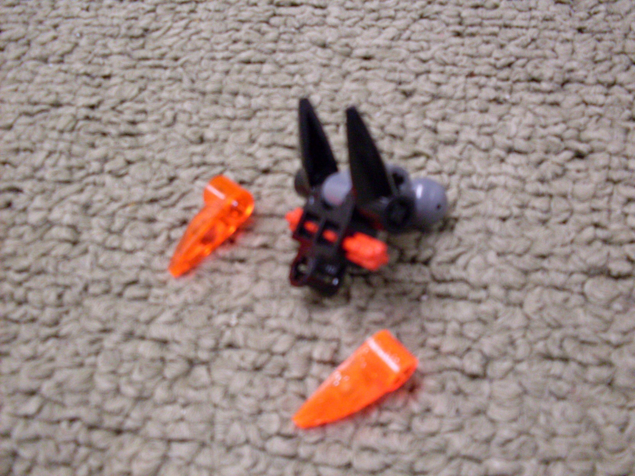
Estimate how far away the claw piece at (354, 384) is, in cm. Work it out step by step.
Opposite edges: (301, 427), (395, 336)
Real size ≈ 2.4 cm
Size in the image = √((395 − 301)² + (427 − 336)²) = 131 px
Focal length ≈ 700 px
Depth = focal length × real size / size in the image = 700 × 2.4 / 131 = 12.8 cm
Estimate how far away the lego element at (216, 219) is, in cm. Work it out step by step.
Opposite edges: (225, 176), (174, 276)
Real size ≈ 2.4 cm
Size in the image = √((225 − 174)² + (276 − 176)²) = 112 px
Depth = focal length × real size / size in the image = 700 × 2.4 / 112 = 15.0 cm
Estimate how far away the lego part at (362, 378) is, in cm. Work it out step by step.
Opposite edges: (299, 427), (394, 336)
Real size ≈ 2.5 cm
Size in the image = √((394 − 299)² + (427 − 336)²) = 132 px
Depth = focal length × real size / size in the image = 700 × 2.5 / 132 = 13.3 cm
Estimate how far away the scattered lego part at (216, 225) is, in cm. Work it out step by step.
Opposite edges: (237, 183), (174, 276)
Real size ≈ 2.4 cm
Size in the image = √((237 − 174)² + (276 − 183)²) = 112 px
Depth = focal length × real size / size in the image = 700 × 2.4 / 112 = 15.0 cm
